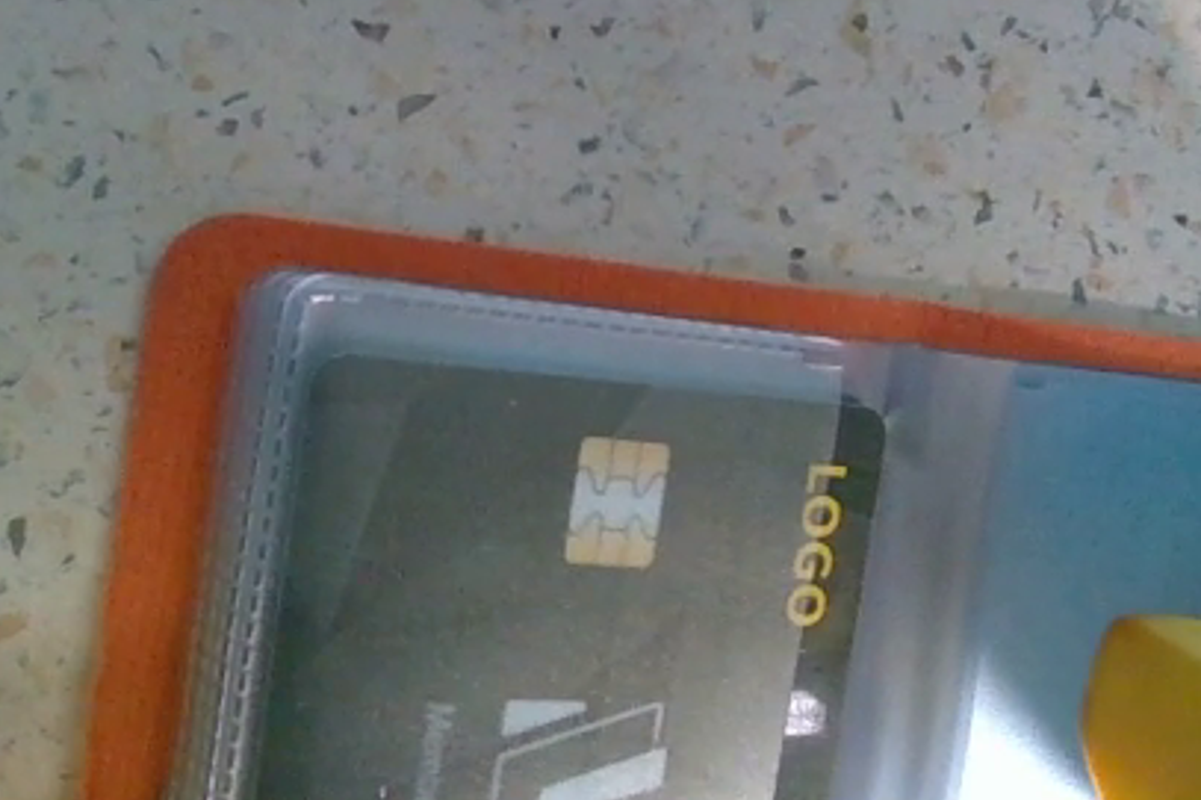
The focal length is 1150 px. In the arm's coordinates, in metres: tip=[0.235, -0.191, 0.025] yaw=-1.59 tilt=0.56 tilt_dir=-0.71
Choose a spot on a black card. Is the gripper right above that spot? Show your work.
Black card: pixel (556, 671)
Where the gripper would land: (492, 651)
Offset right in the image ≈ 0.006 m
Offset up in the image ≈ -0.003 m
Image right, in the arm's axes = (cos(yaw), sin(yaw)) = (cos(-1.59), sin(-1.59)) = (-0.019, -1.000)
Image up, in the arm's axes = (-sin(yaw), cos(yaw)) = (1.000, -0.019)
Move = offset right * image right + offset up * image up = 0.006 * (-0.019, -1.000) + (-0.003) * (1.000, -0.019) = (-0.003, -0.006) m
New position = tip + move = (0.235, -0.191) + (-0.003, -0.006) = (0.232, -0.197) m
Distance to move = sqrt((-0.003)^2 + (-0.006)^2) = 0.007 m
Lined up (within 0.02 m)? 0.007 < 0.02, so yes
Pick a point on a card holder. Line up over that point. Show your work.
Card holder: pixel (157, 435)
Where the gripper would land: (492, 651)
Offset right in the image ≈ -0.026 m
Offset up in the image ≈ 0.018 m
Image right, in the arm's axes = (cos(yaw), sin(yaw)) = (cos(-1.59), sin(-1.59)) = (-0.019, -1.000)
Image up, in the arm's axes = (-sin(yaw), cos(yaw)) = (1.000, -0.019)
Move = offset right * image right + offset up * image up = -0.026 * (-0.019, -1.000) + 0.018 * (1.000, -0.019) = (0.018, 0.026) m
New position = tip + move = (0.235, -0.191) + (0.018, 0.026) = (0.253, -0.165) m
Distance to move = sqrt(0.018^2 + 0.026^2) = 0.032 m
Lined up already (within 0.02 m)? 0.032 >= 0.02, so no
